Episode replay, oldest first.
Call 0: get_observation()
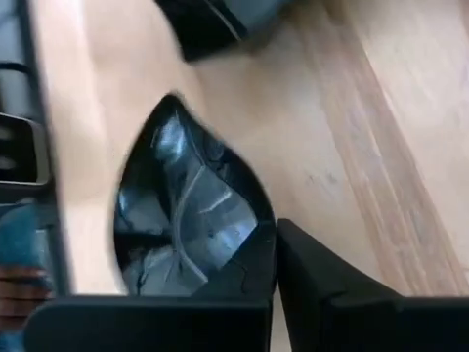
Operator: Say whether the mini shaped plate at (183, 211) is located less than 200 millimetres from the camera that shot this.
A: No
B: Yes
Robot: B
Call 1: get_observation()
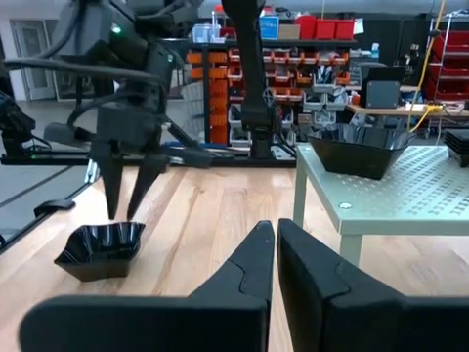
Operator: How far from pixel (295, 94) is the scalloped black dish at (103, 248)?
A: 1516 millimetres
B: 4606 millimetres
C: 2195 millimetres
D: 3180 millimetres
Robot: C
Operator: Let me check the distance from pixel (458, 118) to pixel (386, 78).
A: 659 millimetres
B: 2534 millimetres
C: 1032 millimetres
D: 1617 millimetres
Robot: A
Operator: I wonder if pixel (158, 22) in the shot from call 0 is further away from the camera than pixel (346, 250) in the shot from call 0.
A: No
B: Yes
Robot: B
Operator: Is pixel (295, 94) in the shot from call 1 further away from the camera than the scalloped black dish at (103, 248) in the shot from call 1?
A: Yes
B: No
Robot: A
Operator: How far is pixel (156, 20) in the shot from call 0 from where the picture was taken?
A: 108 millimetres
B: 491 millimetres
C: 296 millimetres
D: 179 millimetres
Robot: D
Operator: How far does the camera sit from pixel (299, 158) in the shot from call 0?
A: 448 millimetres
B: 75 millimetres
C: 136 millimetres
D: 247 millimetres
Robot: C
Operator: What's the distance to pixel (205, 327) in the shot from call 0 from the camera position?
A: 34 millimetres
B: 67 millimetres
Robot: A
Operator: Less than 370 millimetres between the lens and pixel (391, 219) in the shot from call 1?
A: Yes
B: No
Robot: A
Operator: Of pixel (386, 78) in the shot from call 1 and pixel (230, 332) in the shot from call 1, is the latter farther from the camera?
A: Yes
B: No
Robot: B
